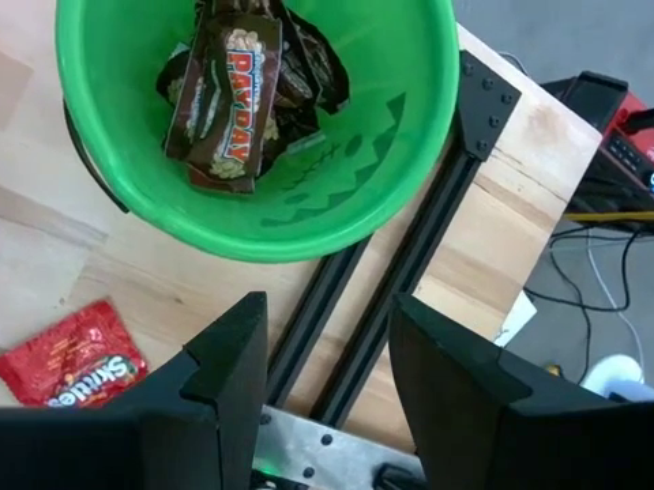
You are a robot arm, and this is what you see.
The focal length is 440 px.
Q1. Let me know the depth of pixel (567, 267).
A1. 148.4 cm

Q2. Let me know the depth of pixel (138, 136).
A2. 23.5 cm

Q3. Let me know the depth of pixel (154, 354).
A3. 31.6 cm

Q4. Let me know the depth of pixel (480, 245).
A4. 38.7 cm

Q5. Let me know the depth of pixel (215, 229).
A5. 18.9 cm

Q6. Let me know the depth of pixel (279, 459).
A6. 33.8 cm

